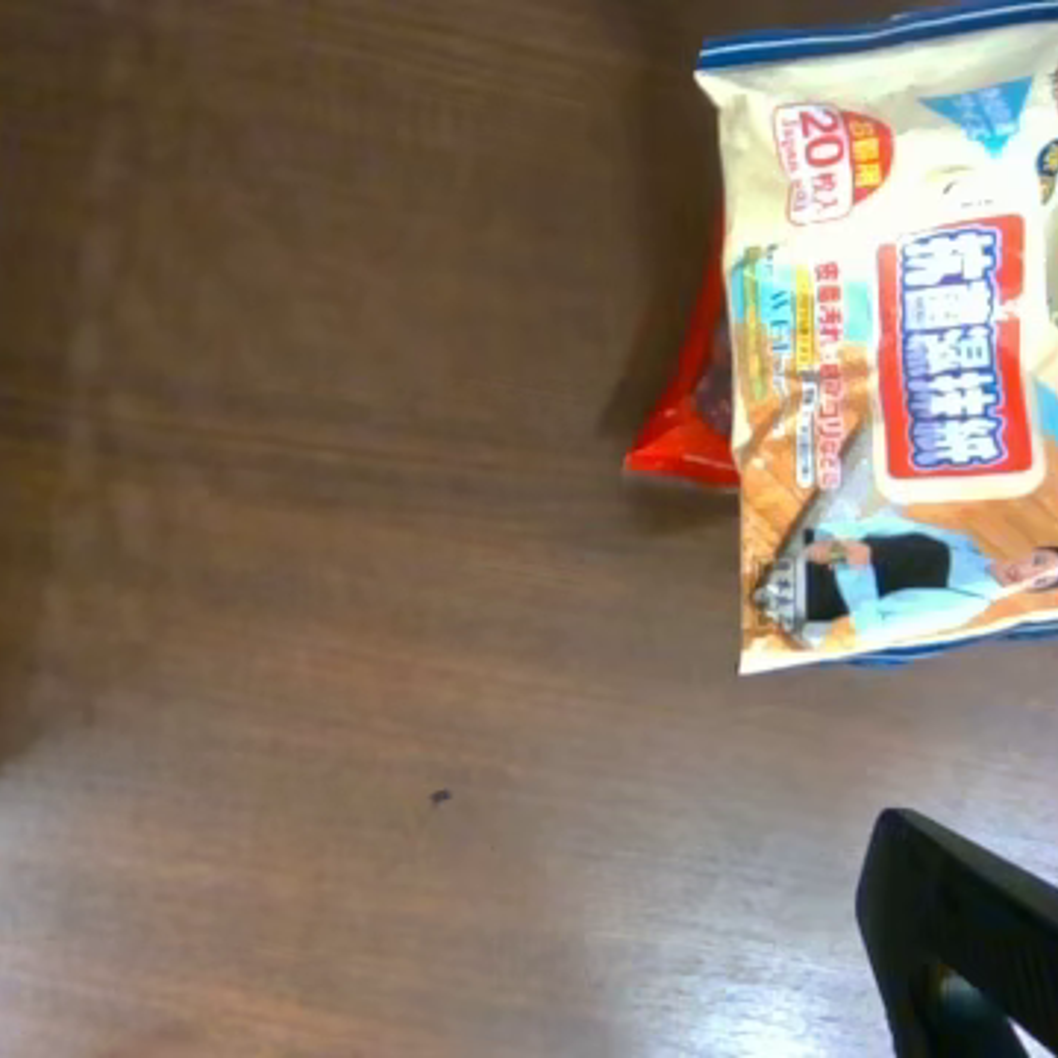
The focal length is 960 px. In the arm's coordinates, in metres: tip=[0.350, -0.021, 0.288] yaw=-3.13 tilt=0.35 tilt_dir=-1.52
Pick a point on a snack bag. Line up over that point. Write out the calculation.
Snack bag: at (915, 121)
Spot straight below the gripper: (406, 533)
Gap right in the picture: about 0.158 m
Gap up in the picture: about 0.141 m
Picture right, in the arm's axes = (cos(yaw), sin(yaw)) = (cos(-3.13), sin(-3.13)) = (-1.000, -0.012)
Picture up, in the arm's axes = (-sin(yaw), cos(yaw)) = (0.012, -1.000)
Move = gap right * picture right + gap up * picture up = 0.158 * (-1.000, -0.012) + 0.141 * (0.012, -1.000) = (-0.156, -0.143) m
Target = tip + move = (0.350, -0.021) + (-0.156, -0.143) = (0.194, -0.164) m
Length of the move = sqrt((-0.156)^2 + (-0.143)^2) = 0.212 m
Lined up before moving (within 0.02 m)? 0.212 >= 0.02, so no
